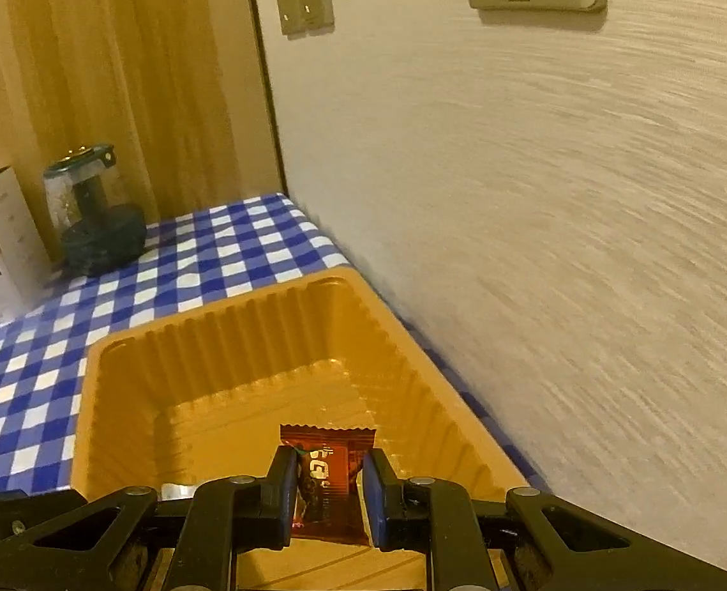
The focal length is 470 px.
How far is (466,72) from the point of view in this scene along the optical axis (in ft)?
0.78

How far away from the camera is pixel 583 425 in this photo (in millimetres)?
224

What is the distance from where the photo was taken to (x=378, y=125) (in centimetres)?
36.7

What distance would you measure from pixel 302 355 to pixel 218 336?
68mm

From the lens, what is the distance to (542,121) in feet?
0.65

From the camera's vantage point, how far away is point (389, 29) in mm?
296

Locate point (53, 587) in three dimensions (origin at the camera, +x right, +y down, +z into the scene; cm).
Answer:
(-4.2, 3.9, 4.6)

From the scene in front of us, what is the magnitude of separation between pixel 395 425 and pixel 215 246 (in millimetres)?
402

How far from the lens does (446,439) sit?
234 millimetres

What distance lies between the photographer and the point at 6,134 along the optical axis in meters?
0.53

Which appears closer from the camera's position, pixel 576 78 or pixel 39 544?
pixel 39 544

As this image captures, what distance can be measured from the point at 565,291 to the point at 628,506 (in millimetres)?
112

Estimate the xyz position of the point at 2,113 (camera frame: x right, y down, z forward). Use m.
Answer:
(-0.512, -0.284, 0.510)

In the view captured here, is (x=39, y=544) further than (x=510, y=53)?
No

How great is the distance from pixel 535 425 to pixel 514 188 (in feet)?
0.45

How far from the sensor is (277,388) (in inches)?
14.08

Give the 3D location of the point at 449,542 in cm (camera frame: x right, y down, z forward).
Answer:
(1.4, 3.9, 6.8)

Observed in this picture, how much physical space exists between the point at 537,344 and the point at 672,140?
142 millimetres

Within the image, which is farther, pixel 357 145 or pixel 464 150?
pixel 357 145

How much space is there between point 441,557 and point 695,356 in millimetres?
143

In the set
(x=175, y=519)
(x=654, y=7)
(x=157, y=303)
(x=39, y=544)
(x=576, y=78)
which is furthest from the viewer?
(x=157, y=303)

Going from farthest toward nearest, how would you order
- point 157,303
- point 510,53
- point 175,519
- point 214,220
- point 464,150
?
point 214,220
point 157,303
point 464,150
point 510,53
point 175,519

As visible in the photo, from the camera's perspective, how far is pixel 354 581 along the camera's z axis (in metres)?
0.22
